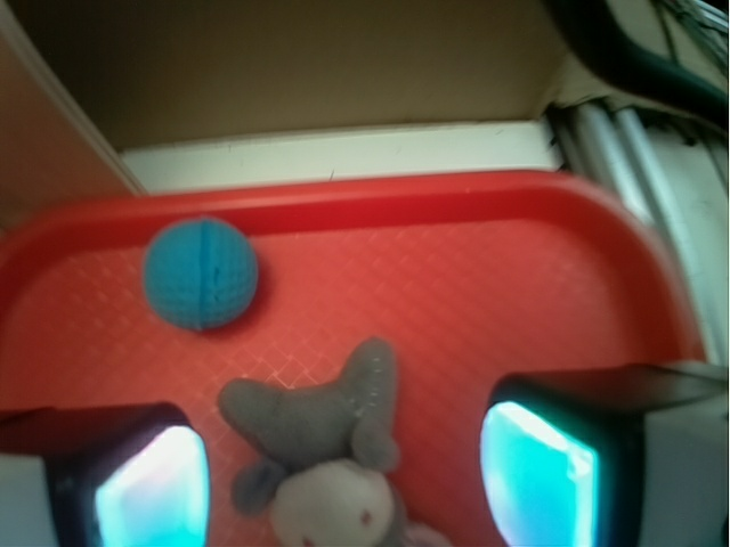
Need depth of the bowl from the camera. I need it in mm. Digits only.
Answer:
Not in view.
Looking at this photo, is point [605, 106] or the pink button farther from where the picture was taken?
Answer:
Not in the image.
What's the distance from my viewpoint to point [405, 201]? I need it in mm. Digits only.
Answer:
173
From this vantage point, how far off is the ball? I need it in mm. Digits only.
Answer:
144
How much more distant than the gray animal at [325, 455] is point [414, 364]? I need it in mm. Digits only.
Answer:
38
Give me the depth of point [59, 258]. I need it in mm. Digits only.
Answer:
174
